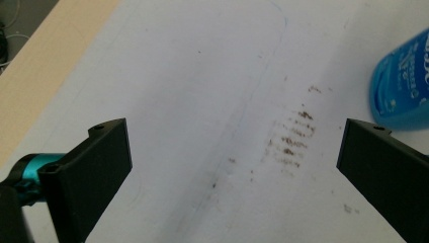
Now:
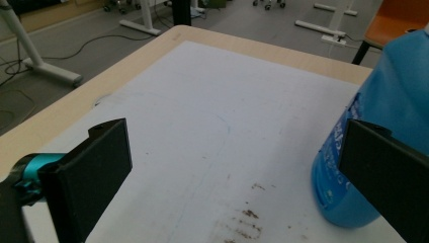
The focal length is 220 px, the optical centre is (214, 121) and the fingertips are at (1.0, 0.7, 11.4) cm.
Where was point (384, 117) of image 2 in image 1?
out of view
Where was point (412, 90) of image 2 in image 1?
out of view
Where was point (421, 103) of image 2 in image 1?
out of view
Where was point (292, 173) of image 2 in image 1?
[352, 76]
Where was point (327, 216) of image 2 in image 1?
[379, 120]
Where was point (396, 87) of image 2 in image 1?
out of view
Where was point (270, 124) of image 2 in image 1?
[335, 14]
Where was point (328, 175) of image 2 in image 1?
[398, 86]
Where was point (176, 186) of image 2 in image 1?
[234, 88]
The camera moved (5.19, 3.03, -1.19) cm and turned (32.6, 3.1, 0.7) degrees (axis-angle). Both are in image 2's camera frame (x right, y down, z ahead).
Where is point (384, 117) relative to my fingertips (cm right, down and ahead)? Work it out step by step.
In image 1: out of view, so can't triangulate
Depth ≈ 14.5 cm
Right of the camera = (x - centre x) × depth / focal length = (384 - 214) × 14.5 / 220 = 11.2 cm
Down from the camera = (y - centre y) × depth / focal length = (117 - 121) × 14.5 / 220 = -0.3 cm
Offset = (right, down, depth) - fingertips = (11.2, -0.3, 14.5) - (1.0, 0.7, 11.4) = (10.2, -1.0, 3.1) cm
Between the fingers? no
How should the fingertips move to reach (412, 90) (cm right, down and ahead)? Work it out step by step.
In image 1: out of view, so can't triangulate
Depth ≈ 12.7 cm
Right of the camera = (x - centre x) × depth / focal length = (412 - 214) × 12.7 / 220 = 11.4 cm
Down from the camera = (y - centre y) × depth / focal length = (90 - 121) × 12.7 / 220 = -1.8 cm
Offset = (right, down, depth) - fingertips = (11.4, -1.8, 12.7) - (1.0, 0.7, 11.4) = (10.4, -2.5, 1.3) cm
Between the fingers? no
